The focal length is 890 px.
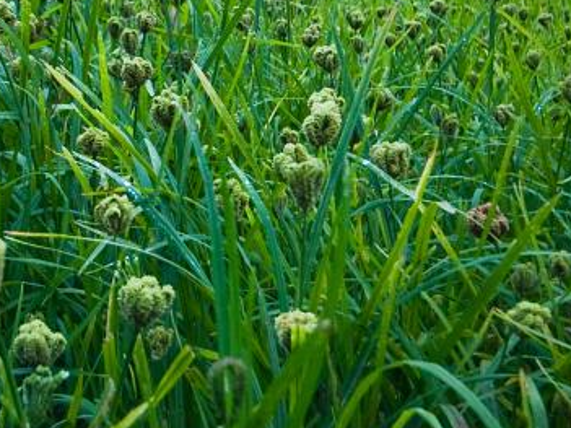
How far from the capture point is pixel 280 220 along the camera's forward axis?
4.44ft

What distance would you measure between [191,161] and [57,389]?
0.57 meters

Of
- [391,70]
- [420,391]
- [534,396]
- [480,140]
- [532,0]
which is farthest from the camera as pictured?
[532,0]

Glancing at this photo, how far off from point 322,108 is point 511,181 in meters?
0.74

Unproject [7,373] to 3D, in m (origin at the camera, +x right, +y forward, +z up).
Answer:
(-0.23, 0.72, -0.13)

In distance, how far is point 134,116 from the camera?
56.7 inches

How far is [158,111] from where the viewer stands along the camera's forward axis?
1310 mm

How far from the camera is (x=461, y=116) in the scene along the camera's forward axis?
6.72ft

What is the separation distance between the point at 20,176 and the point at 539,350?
82cm

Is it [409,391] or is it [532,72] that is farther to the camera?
[532,72]

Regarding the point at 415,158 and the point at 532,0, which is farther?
the point at 532,0

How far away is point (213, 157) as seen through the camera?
1.51 metres

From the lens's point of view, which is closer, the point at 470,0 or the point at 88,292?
the point at 88,292

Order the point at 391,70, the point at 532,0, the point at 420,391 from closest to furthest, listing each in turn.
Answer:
the point at 420,391 < the point at 391,70 < the point at 532,0

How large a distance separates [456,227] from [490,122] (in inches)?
19.3

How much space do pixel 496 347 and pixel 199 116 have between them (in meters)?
0.71

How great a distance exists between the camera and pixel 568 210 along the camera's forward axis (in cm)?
168

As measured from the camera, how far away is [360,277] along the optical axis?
44.5 inches

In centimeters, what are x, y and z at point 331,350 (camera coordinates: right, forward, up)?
(5, 105, -16)

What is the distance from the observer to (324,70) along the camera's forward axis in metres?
1.75

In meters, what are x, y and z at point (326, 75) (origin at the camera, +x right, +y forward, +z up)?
(0.09, 2.09, 0.32)

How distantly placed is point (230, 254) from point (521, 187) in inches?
32.9

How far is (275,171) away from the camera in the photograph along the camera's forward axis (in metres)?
1.43
